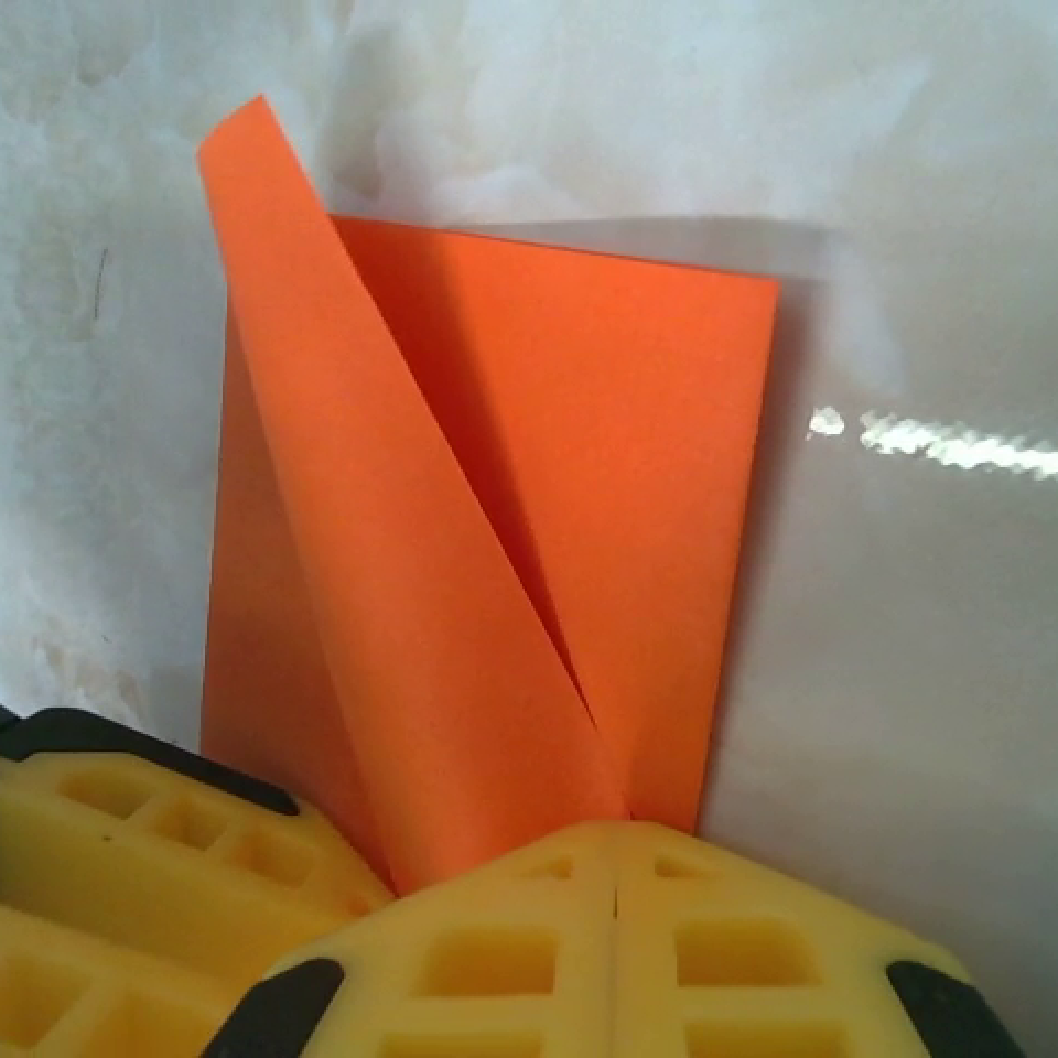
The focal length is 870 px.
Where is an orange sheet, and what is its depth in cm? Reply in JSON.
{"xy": [486, 461], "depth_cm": 9.5}
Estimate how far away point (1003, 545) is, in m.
0.067
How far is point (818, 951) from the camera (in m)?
0.065
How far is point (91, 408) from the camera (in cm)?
16.1
